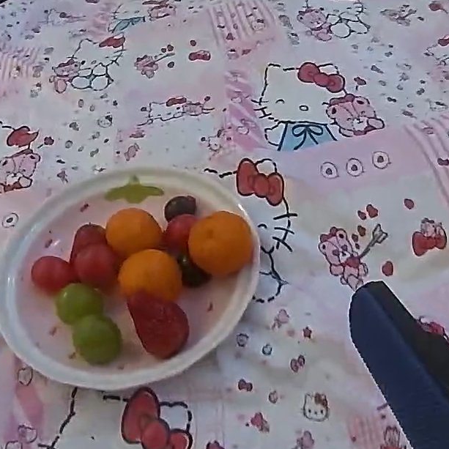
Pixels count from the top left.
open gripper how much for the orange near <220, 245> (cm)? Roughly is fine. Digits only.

4

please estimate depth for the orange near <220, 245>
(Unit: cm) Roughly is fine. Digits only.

29

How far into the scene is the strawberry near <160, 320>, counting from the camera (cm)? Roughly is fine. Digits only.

26

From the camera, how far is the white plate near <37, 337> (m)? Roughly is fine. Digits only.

0.29

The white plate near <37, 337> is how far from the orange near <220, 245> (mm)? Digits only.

144

